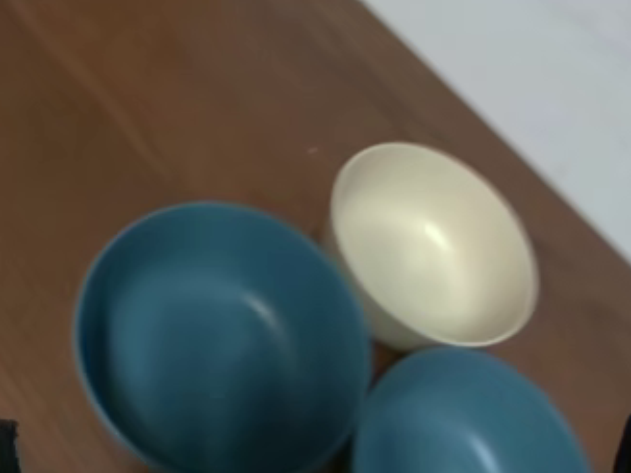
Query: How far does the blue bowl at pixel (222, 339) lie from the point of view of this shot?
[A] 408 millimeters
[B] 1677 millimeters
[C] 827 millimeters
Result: A
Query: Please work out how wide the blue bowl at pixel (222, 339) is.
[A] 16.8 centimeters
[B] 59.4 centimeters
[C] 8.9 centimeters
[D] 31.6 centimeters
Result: A
